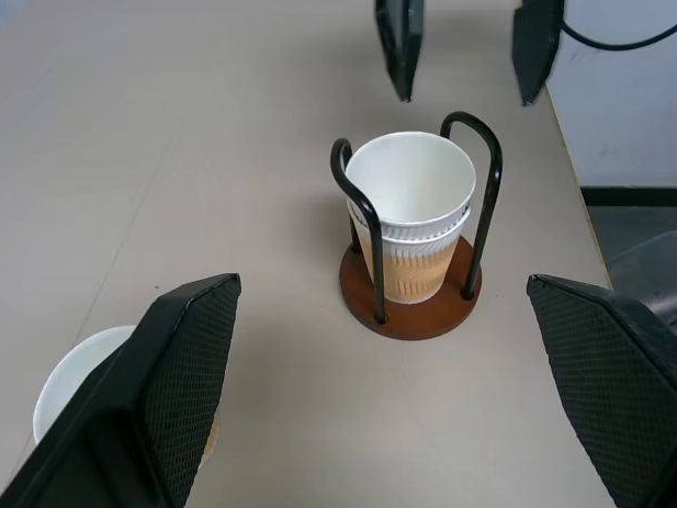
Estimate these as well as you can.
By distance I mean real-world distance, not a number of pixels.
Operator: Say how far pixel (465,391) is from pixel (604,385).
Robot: About 22.2 cm
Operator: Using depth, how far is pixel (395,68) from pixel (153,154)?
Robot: About 33.5 cm
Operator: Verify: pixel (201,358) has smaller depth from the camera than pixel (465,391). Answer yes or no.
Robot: Yes
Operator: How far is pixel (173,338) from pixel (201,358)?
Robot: About 1.2 cm
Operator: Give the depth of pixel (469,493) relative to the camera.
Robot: About 25.1 cm
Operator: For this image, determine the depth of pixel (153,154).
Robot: About 45.2 cm
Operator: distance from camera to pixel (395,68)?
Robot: About 20.2 cm
